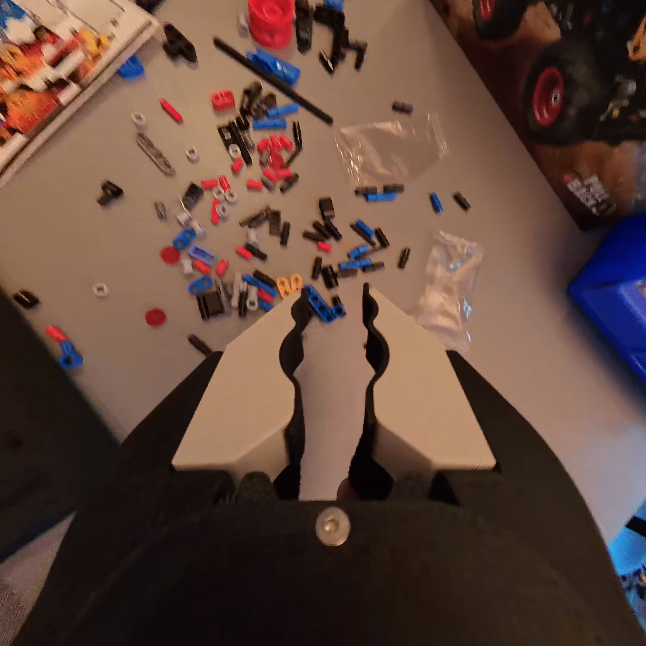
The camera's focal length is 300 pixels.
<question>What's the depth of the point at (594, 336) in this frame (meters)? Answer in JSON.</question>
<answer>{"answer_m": 0.254}</answer>
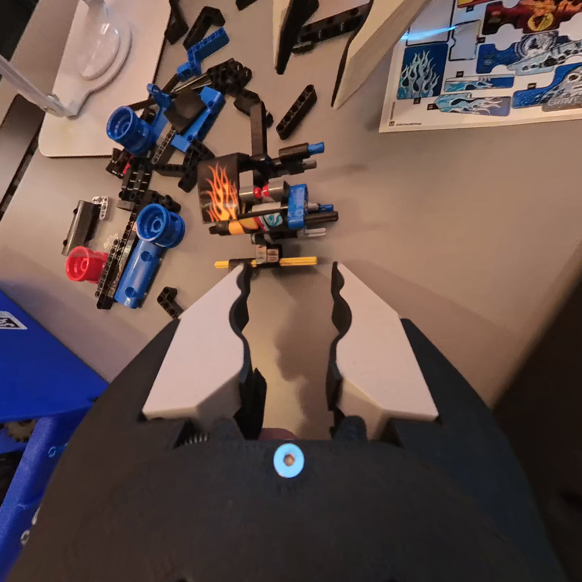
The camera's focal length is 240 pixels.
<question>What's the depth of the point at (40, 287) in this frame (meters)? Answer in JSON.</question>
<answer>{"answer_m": 0.258}</answer>
